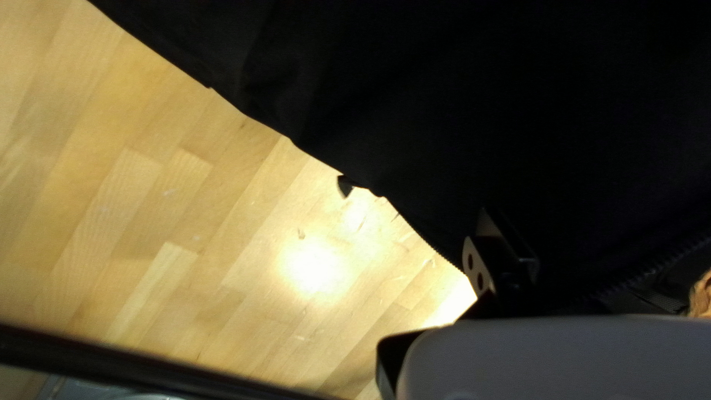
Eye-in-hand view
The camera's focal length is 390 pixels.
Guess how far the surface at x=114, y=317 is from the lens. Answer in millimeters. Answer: 322 millimetres
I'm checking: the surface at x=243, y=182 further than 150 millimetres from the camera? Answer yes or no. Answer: yes
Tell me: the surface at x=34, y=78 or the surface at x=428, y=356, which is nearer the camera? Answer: the surface at x=428, y=356
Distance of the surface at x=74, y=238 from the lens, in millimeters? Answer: 281 millimetres
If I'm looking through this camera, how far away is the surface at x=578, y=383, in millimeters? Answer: 68 millimetres
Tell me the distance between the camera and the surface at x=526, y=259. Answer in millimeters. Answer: 120 millimetres
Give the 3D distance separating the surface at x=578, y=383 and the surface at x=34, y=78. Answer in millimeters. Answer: 299 millimetres
